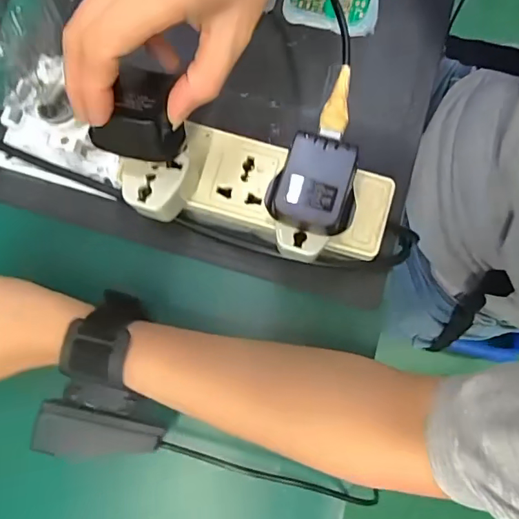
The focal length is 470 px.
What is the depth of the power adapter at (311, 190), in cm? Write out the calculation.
Edge pixels: (331, 138), (302, 231)
Real size ≈ 5.1 cm
Apparent size = √((331 - 302)² + (231 - 138)²) = 97 px
Distance from the camera = focal length × real size / apparent size = 470 × 5.1 / 97 = 24.7 cm
